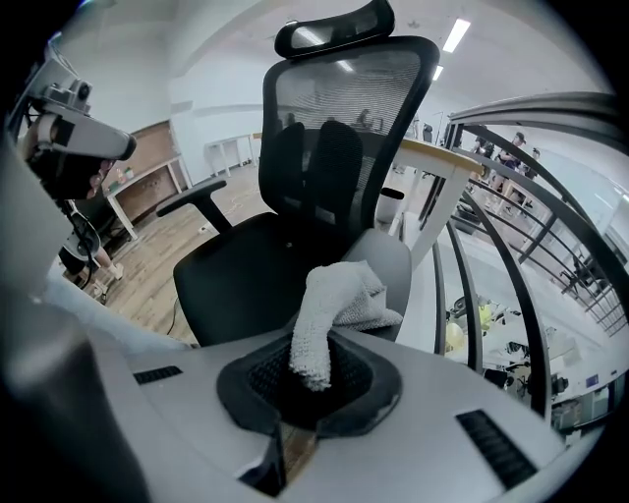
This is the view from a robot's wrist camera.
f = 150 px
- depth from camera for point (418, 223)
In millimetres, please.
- 1179 mm
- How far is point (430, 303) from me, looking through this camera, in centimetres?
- 61.4 cm
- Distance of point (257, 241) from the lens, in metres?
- 0.464 m
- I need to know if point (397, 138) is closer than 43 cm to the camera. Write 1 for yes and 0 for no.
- 1
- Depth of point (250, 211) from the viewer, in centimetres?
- 147.4 cm
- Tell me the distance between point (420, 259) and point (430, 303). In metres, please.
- 0.287 m
